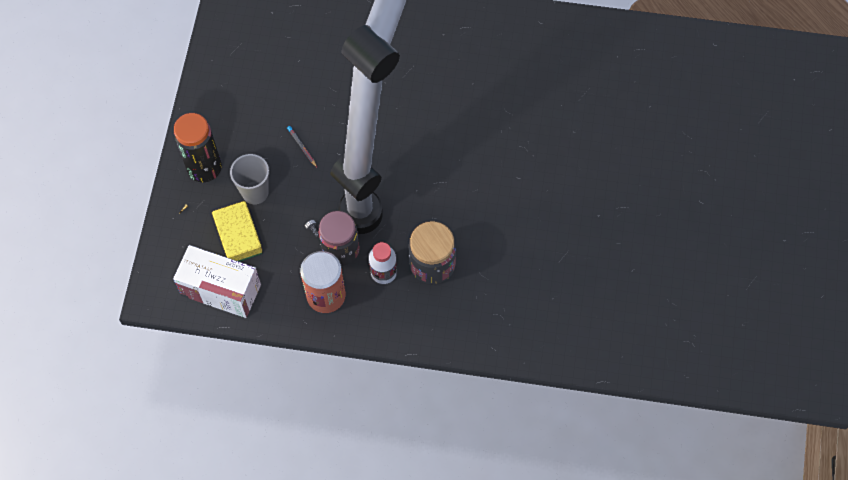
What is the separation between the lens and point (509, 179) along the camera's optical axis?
2.517m

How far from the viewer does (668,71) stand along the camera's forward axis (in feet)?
8.527

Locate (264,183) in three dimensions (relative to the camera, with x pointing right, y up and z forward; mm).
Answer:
(-271, 96, 2435)

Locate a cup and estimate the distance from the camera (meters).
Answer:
(251, 178), 2.508 meters

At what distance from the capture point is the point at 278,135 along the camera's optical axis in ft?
8.389

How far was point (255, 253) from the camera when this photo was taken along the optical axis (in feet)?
8.049

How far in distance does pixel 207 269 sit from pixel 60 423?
1.075m

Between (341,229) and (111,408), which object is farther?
(111,408)

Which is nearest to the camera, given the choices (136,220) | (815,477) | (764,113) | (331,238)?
(331,238)

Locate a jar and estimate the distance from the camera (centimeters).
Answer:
(197, 147), 239.8 centimeters

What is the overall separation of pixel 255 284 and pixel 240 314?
0.188ft

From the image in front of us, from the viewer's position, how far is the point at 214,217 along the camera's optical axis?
246.0 centimetres

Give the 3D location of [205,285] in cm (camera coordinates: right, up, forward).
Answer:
(-36.0, -7.5, 236.0)

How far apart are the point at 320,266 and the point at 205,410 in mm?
1063

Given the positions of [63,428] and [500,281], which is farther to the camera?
[63,428]

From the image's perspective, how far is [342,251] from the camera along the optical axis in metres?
2.394

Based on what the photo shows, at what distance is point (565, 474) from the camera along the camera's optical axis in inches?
126.10

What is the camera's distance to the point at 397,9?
6.860ft

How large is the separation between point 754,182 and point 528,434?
3.191 feet
